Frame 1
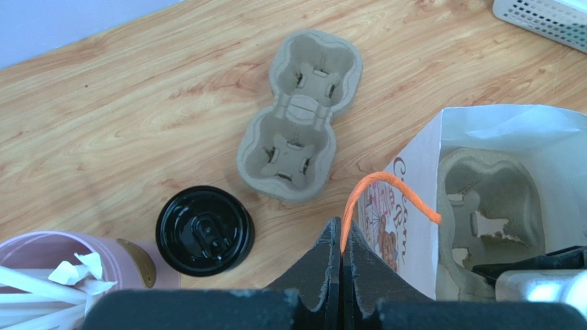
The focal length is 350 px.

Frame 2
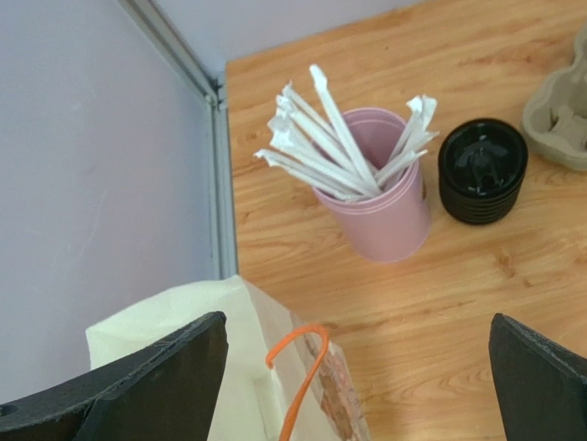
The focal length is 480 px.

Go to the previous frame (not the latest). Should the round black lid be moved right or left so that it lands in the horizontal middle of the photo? right
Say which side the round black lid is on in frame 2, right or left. right
